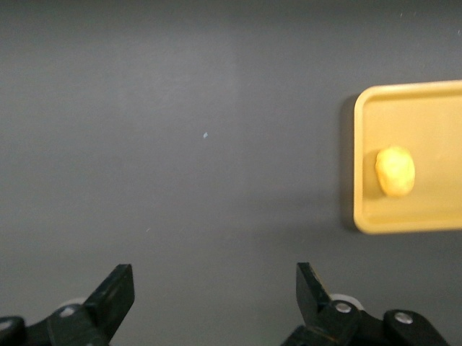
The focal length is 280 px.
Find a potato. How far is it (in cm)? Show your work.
Location: (395, 170)
Edges: (395, 146), (395, 197)
Apparent size = 197 - 146 = 51 px
Physical size ≈ 8.8 cm
Distance = focal length · physical size / apparent size = 280 · 8.8 / 51 = 48.3 cm
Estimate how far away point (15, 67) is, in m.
0.518
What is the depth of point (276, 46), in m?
0.501
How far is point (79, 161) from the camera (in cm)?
54.3
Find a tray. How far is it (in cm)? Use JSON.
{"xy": [368, 216], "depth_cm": 53.9}
